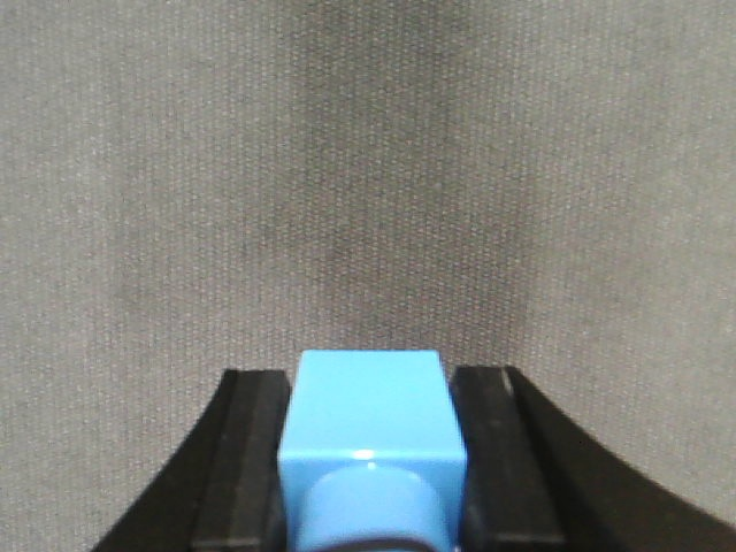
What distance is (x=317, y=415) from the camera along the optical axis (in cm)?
9.1

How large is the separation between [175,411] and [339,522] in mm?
125

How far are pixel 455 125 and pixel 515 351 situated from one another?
7.3 cm

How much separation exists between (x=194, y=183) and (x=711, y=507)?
19.7 cm

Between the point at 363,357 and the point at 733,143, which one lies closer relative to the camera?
the point at 363,357

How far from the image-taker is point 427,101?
17.0cm

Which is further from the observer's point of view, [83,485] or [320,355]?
[83,485]

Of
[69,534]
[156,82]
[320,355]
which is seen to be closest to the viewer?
[320,355]

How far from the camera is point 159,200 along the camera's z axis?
0.176m

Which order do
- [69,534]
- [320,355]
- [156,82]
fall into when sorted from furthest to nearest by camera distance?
1. [69,534]
2. [156,82]
3. [320,355]

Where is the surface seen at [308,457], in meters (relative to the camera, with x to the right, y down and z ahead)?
(-0.009, 0.029, 0.084)

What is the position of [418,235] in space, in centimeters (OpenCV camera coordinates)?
(1.6, -0.7, 17.7)

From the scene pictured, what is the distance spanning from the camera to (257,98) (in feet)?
0.560

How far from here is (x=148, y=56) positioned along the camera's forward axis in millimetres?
170

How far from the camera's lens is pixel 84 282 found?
0.180 m

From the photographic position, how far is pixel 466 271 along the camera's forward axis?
179 millimetres

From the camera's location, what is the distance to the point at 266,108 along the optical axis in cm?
17.1

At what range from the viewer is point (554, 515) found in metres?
0.076

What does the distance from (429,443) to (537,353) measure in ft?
0.349

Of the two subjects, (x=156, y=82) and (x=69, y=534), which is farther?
(x=69, y=534)

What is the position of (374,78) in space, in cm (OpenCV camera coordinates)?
(0.2, -5.3, 16.9)
